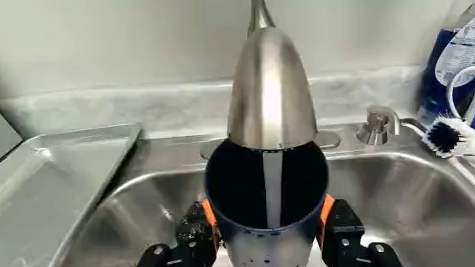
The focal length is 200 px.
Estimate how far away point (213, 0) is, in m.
0.321
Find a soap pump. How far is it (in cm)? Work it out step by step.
Position in the image: (377, 124)
Edge pixels: (372, 145), (389, 107)
Size in pixels = sqrt((389 - 372)^2 + (145 - 107)^2) = 42 px
Real size: about 7.2 cm
Distance = focal length * real size / size in pixels = 200 * 7.2 / 42 = 34.3 cm
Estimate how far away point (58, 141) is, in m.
0.407
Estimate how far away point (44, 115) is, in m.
0.390
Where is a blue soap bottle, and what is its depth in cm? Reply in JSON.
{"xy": [461, 51], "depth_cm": 32.5}
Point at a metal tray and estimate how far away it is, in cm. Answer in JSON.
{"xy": [54, 198], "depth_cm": 30.8}
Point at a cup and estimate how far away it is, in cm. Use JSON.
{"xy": [268, 266], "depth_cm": 12.2}
